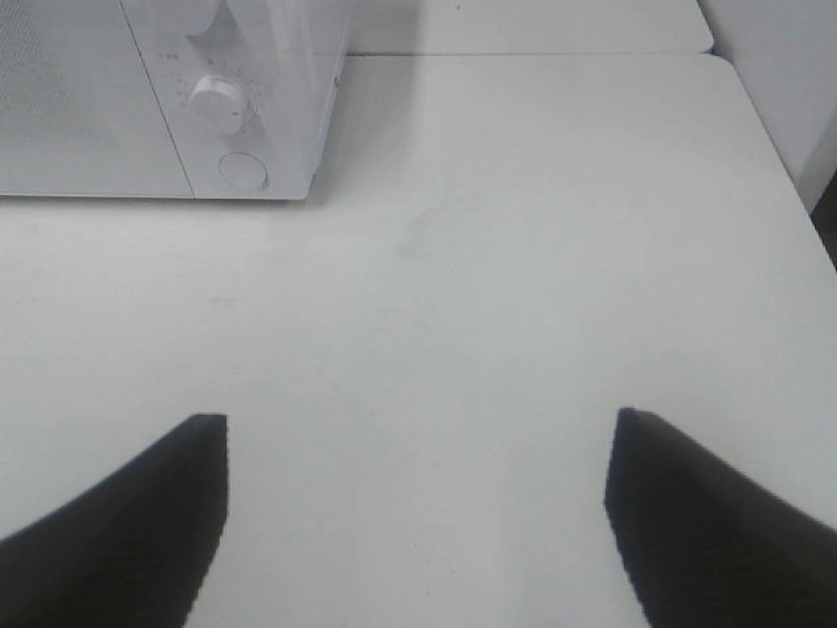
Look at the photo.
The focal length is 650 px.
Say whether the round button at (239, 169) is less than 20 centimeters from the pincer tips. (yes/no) No
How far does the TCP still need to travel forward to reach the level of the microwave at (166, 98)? Approximately 0.381 meters
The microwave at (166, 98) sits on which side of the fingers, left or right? Left
